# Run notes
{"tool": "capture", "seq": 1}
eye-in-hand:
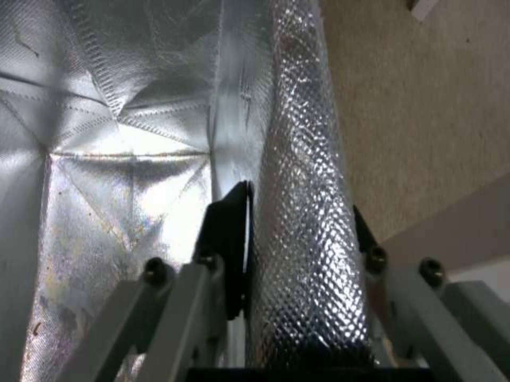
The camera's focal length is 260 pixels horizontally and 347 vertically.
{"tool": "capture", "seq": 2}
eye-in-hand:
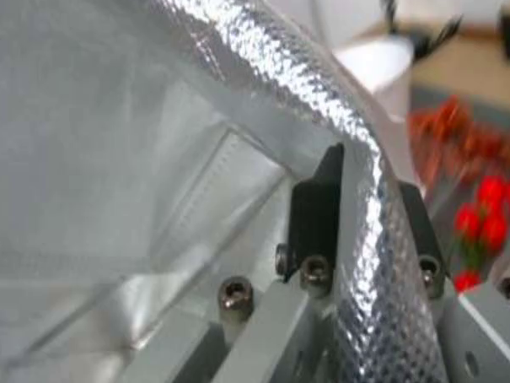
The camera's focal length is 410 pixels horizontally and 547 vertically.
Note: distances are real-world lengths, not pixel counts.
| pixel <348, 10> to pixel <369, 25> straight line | 4 inches. |
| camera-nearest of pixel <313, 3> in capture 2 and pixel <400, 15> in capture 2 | Pixel <400, 15> in capture 2. |
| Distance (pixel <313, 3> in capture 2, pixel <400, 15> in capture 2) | 17 inches. |
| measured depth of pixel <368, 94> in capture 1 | 16 inches. |
